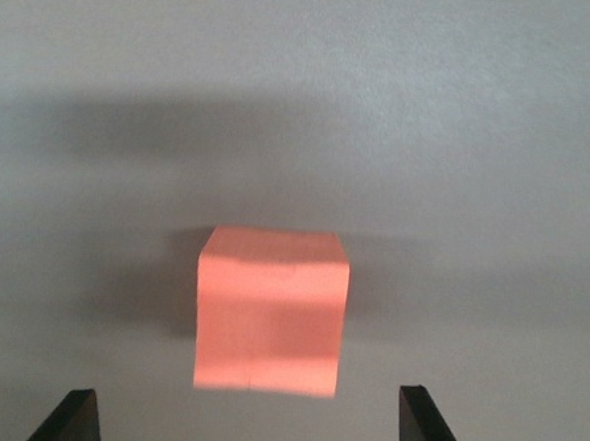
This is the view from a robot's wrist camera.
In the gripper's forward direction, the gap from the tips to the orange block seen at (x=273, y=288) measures 0.06 m.
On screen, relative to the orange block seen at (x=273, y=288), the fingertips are lower.
